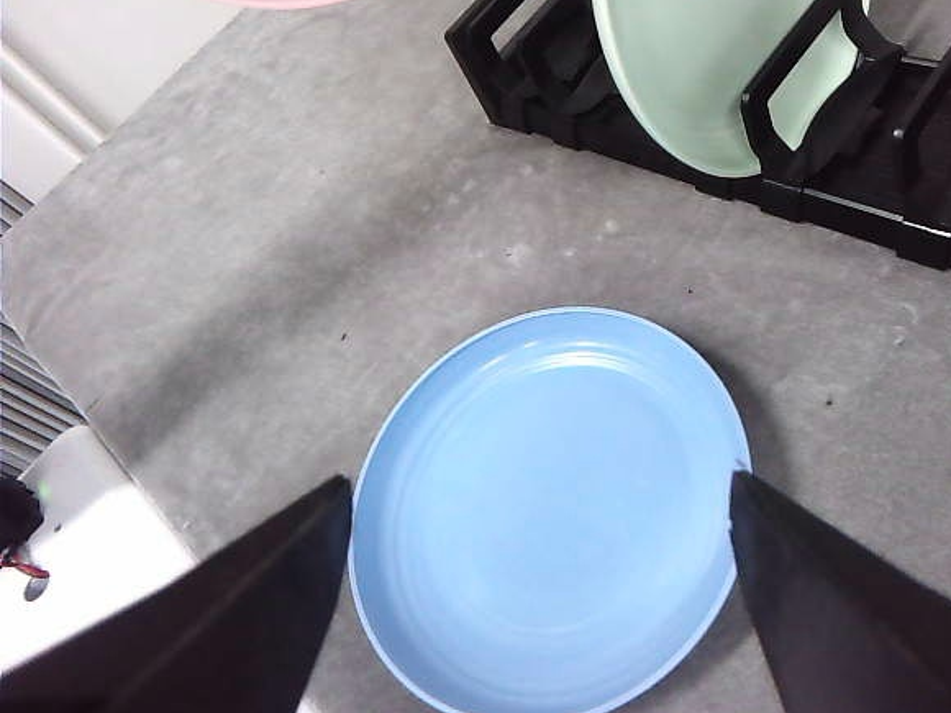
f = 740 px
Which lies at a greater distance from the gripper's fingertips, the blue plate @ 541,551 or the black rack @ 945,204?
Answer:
The black rack.
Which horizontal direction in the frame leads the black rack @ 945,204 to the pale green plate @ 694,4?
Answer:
Left.
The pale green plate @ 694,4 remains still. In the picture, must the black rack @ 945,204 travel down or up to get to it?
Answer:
Up.
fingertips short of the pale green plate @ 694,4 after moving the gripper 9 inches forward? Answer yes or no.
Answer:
Yes.
